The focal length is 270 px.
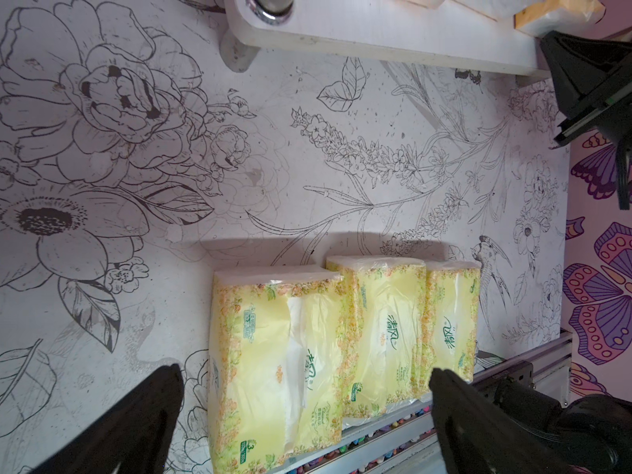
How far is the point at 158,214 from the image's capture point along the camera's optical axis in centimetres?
17.5

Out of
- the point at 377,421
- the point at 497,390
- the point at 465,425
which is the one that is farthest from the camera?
the point at 497,390

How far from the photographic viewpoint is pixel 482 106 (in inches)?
14.70

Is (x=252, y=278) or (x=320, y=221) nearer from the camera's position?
(x=252, y=278)

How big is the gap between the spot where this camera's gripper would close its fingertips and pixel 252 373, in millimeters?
82

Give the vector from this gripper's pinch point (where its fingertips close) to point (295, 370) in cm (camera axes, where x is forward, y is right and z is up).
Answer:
(8.3, -1.1, -3.5)

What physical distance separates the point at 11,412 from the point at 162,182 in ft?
0.477

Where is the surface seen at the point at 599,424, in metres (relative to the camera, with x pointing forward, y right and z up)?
(0.298, 0.303, -0.187)

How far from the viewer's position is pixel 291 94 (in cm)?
22.2

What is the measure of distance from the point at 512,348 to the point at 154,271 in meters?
0.528

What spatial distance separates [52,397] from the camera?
0.496 feet

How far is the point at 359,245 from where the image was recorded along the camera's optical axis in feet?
0.881

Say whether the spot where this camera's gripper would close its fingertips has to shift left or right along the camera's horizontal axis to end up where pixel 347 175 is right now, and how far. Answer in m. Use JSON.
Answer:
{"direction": "right", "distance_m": 0.033}

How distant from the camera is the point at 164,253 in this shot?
7.00 inches

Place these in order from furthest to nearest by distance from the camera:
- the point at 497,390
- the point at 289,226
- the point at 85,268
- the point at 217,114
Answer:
the point at 497,390, the point at 289,226, the point at 217,114, the point at 85,268

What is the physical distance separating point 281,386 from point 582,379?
710mm

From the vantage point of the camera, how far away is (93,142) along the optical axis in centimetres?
15.5

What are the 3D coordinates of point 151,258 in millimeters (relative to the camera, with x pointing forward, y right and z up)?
(174, -110, -14)

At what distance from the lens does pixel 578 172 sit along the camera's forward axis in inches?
22.37

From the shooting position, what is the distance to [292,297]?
18.0 centimetres

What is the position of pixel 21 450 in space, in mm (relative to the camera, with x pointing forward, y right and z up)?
(145, -166, -113)

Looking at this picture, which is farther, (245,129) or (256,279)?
(245,129)

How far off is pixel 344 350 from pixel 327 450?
0.400 ft

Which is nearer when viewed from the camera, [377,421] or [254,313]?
[254,313]

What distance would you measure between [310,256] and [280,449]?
0.133m

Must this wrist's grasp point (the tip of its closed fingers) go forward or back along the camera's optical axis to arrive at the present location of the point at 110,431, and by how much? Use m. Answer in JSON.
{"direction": "back", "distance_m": 0.033}

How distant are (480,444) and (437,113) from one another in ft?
1.079
